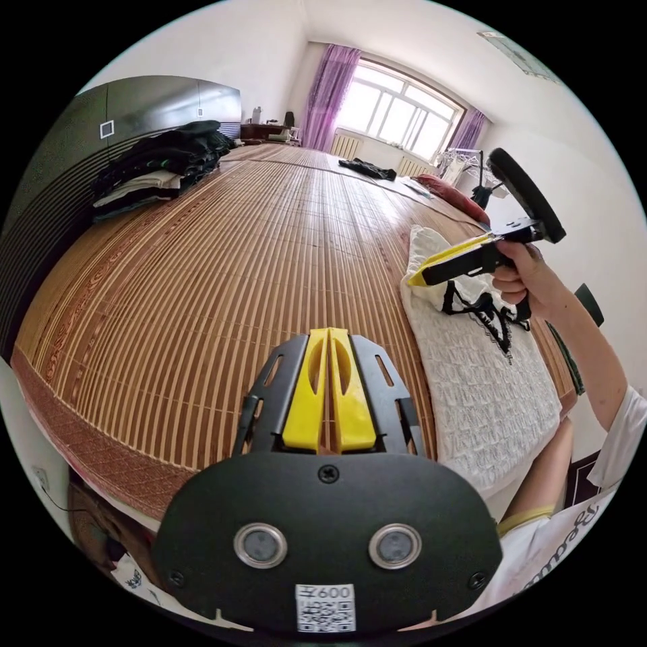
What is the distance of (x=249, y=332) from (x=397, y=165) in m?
4.90

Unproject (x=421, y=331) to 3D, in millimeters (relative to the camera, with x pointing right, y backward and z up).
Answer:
(154, -285, -2)

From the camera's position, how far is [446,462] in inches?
6.81

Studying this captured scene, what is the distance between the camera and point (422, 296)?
12.87 inches

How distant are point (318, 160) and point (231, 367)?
1.33 m

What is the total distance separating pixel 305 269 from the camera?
30.2cm

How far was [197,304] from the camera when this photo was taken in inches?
8.34

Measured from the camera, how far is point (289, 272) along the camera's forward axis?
0.29 metres

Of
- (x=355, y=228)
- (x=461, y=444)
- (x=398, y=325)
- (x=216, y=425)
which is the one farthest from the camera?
(x=355, y=228)

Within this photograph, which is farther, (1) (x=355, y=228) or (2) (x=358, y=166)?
(2) (x=358, y=166)

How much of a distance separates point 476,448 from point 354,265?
371mm

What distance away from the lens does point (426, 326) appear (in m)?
0.29

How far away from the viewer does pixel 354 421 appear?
69 mm

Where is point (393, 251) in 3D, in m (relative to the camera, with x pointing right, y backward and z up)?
(0.164, -0.423, 0.189)

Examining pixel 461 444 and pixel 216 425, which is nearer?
pixel 216 425

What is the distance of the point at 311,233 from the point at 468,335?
0.38 metres

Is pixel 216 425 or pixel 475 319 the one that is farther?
pixel 475 319

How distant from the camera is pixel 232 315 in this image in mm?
220

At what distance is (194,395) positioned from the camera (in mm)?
157

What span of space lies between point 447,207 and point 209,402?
1562mm

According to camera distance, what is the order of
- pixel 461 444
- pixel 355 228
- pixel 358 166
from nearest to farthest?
pixel 461 444 → pixel 355 228 → pixel 358 166

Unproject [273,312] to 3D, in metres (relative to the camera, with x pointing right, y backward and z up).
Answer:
(-0.068, -0.241, 0.023)

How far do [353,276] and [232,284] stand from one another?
199 mm
